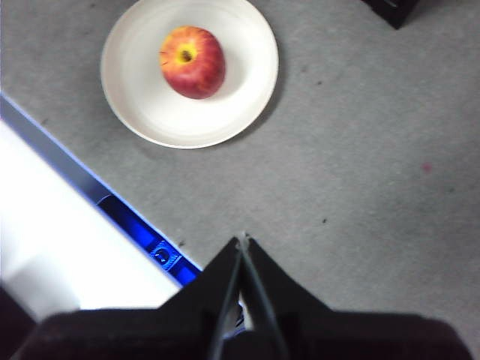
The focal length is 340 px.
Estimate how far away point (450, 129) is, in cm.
39.7
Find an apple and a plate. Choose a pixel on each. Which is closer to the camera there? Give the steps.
Apple: at (192, 59), depth ≈ 34.8 cm
Plate: at (174, 120), depth ≈ 39.6 cm
Comparison: 34.8 < 39.6
Answer: apple
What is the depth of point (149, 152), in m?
0.395
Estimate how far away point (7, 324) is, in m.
0.347
